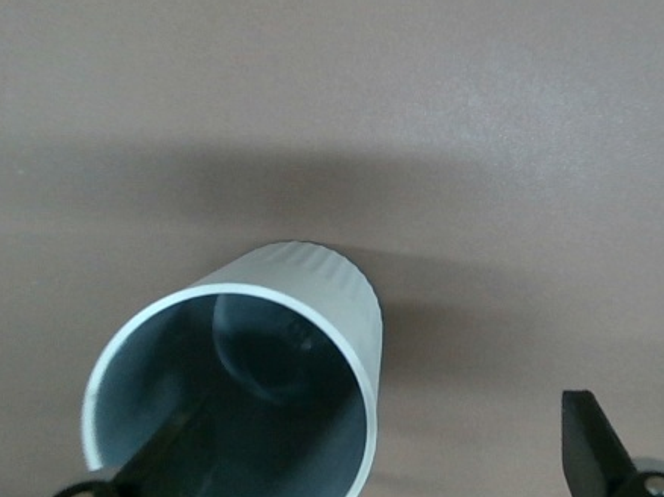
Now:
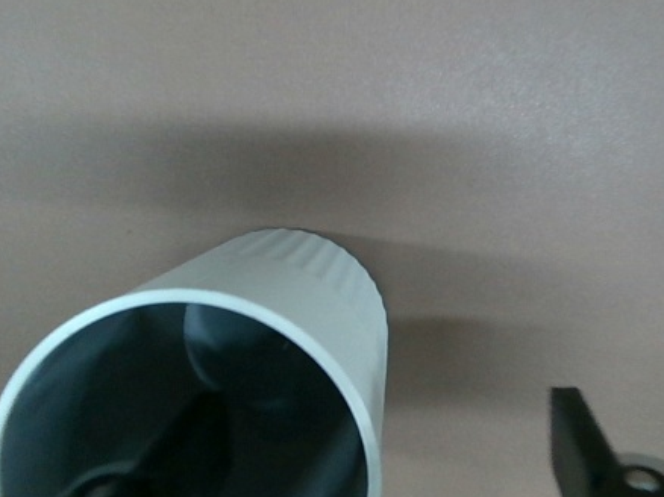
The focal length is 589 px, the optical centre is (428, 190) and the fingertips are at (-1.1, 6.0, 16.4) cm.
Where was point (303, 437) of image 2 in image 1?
[311, 416]
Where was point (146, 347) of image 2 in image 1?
[186, 338]
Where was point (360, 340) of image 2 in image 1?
[362, 326]
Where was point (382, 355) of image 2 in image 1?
[379, 347]
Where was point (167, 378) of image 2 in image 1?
[202, 364]
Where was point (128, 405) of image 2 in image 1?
[174, 382]
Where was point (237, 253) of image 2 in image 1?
[262, 260]
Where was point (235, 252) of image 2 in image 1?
[260, 259]
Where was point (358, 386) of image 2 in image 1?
[368, 373]
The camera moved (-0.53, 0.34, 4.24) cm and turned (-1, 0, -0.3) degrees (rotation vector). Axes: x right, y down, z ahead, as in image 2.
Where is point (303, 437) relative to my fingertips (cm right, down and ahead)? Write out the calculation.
In image 1: (311, 416)
Lens distortion: small
Corrected for the turn = (311, 416) rotated by (1, 0, 0.3) degrees = (311, 404)
Disparity in y = 404 - 437 = -33 px
Pixels from centre = 404 - 190 = 214 px
Depth = (focal length · move down - pixels from centre · move ahead) / disparity = (589 · 0.34 - 214 · 4.24) / (-33) = (200.26 - 907.36) / (-33) = -707.1 / (-33) = 21.4 cm
Right of the camera = (x - centre x) · depth / focal length = (303 - 428) · 21.4 / 589 = -4.5 cm
Down from the camera = (y - centre y) · depth / focal length = (437 - 190) · 21.4 / 589 = 9.0 cm
From the fingertips = (right, down, depth) - fingertips = (-4.5, 9.0, 21.4) - (-1.1, 6.0, 16.4) = (-3.4, 3.0, 5.0) cm
Between the fingers? no
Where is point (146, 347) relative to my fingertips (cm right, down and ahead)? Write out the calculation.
In image 1: (186, 338)
Lens distortion: small
Corrected for the turn = (186, 338) rotated by (1, 0, 0.3) degrees = (186, 326)
Disparity in x = 186 - 146 = 40 px
Pixels from centre = 186 - 428 = -242 px
Depth = (focal length · move right - pixels from centre · move ahead) / disparity = (589 · (-0.53) - (-242) · 4.24) / 40 = (-312.17 - (-1026.08)) / 40 = 713.91 / 40 = 17.8 cm
Right of the camera = (x - centre x) · depth / focal length = (146 - 428) · 17.8 / 589 = -8.5 cm
Down from the camera = (y - centre y) · depth / focal length = (347 - 190) · 17.8 / 589 = 4.7 cm
From the fingertips = (right, down, depth) - fingertips = (-8.5, 4.7, 17.8) - (-1.1, 6.0, 16.4) = (-7.4, -1.3, 1.4) cm
Between the fingers? no
